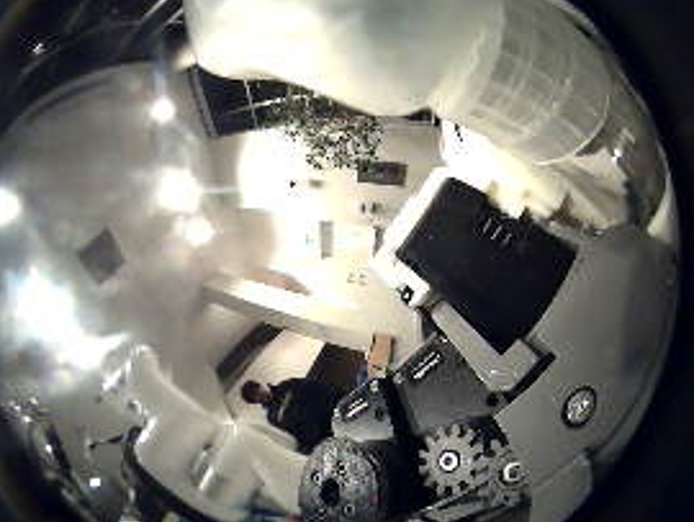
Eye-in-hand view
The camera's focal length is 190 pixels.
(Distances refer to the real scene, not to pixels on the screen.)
distance point (263, 330) to point (199, 204)	359 cm
point (199, 204) camera range	300 cm
depth at point (199, 135)	259 cm
distance from camera to point (263, 330)	486 cm
depth at point (276, 219)	385 cm
point (260, 201) distance to camera	346 cm
point (165, 171) observed depth	219 cm
point (271, 176) distance from viewpoint	313 cm
